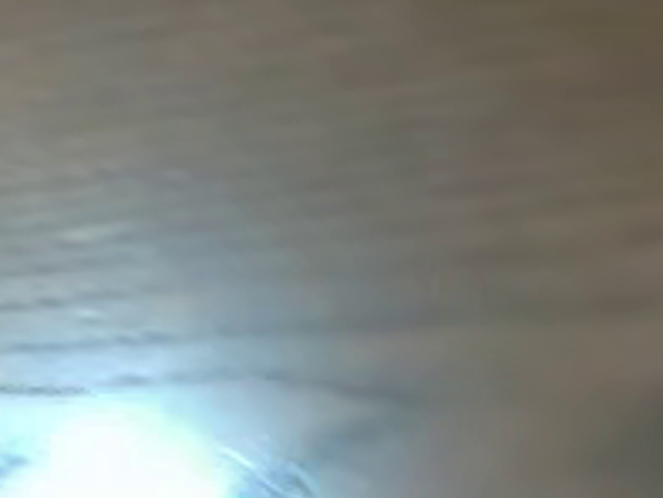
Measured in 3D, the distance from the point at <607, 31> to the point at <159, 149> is 9.4 centimetres.
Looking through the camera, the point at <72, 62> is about 22.5 centimetres away.
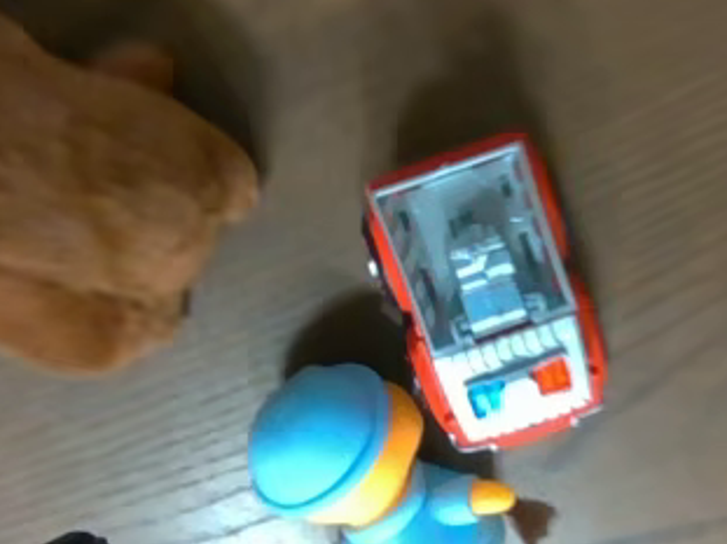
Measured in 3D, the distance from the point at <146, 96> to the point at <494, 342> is 11.7 centimetres.
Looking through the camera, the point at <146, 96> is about 22.1 centimetres away.
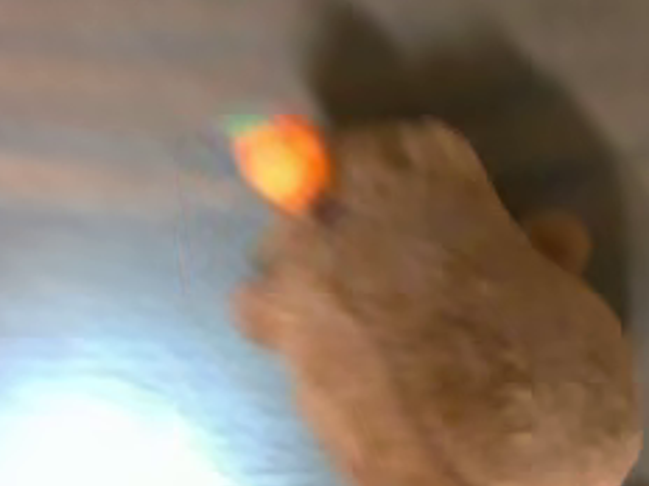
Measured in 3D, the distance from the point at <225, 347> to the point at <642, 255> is 12.7 centimetres.
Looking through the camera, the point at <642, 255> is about 26.4 centimetres away.
